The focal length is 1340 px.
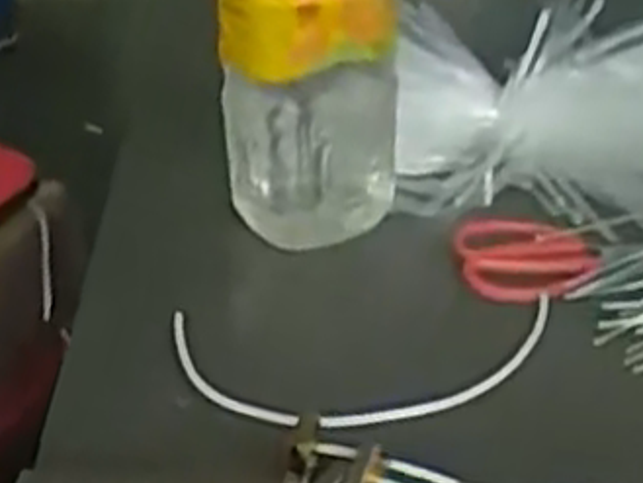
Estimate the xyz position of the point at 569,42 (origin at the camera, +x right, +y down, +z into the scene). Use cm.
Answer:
(22.0, -17.7, 120.2)

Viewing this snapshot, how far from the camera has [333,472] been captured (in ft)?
2.415

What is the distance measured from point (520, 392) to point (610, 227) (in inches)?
6.45

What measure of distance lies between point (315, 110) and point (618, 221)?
22.8 centimetres

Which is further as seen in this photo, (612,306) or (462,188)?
(462,188)

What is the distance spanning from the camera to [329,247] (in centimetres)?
102.7

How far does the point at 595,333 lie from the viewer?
0.915m

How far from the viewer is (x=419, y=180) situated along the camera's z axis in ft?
3.509

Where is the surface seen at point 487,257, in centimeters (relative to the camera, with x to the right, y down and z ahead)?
(12.0, 1.1, 97.9)

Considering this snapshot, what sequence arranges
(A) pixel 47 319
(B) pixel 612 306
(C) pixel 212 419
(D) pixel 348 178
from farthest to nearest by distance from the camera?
1. (A) pixel 47 319
2. (D) pixel 348 178
3. (B) pixel 612 306
4. (C) pixel 212 419

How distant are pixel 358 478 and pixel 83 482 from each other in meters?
0.151

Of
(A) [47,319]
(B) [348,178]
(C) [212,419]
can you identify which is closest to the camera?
(C) [212,419]

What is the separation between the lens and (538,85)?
1.097m

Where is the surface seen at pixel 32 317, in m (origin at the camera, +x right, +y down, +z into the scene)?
(-0.268, 0.071, 1.240)

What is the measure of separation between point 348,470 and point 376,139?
0.326m

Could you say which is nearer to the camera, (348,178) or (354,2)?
(354,2)

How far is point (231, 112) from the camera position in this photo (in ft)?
3.040

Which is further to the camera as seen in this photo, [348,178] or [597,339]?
[348,178]

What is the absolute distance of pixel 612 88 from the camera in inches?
41.74

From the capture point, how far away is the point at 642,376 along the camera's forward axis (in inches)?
34.39

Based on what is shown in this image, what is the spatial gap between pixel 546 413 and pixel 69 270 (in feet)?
1.789

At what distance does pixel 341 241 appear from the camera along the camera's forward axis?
1.026m

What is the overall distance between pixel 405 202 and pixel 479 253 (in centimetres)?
10.3
